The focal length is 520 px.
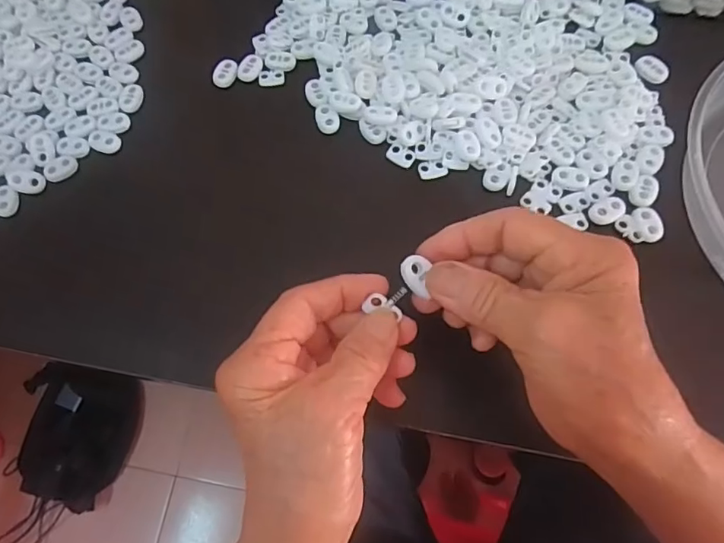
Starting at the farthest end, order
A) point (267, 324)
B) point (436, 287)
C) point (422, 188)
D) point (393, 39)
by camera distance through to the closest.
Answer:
point (393, 39) > point (422, 188) > point (436, 287) > point (267, 324)

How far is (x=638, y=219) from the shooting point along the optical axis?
33.1 cm

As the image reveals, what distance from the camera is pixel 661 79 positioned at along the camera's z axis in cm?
37.5

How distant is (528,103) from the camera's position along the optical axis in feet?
1.188

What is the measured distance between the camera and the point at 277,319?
21.9 cm

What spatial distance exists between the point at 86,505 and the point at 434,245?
0.951 metres

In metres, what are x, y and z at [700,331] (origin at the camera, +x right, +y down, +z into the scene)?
(0.200, 0.036, 0.325)

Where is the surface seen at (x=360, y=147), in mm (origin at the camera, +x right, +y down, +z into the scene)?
(-1, -84, 352)

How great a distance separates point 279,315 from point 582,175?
0.752 feet

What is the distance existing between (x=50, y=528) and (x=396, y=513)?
81.8cm

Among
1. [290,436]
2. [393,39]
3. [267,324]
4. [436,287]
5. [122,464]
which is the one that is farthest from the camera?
[122,464]

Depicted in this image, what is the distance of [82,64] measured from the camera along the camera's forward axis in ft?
1.207

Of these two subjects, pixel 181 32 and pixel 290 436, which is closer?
pixel 290 436

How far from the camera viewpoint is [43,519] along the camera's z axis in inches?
35.72

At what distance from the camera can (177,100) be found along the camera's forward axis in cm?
36.2

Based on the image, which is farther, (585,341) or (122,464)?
(122,464)

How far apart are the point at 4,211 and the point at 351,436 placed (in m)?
0.282

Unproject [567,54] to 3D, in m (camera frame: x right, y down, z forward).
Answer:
(0.143, -0.153, 0.376)

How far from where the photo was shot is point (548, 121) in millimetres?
357

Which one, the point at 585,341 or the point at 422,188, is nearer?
the point at 585,341

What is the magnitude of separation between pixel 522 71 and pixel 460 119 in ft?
0.204

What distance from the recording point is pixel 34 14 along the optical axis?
380mm

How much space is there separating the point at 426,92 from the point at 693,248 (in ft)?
0.623
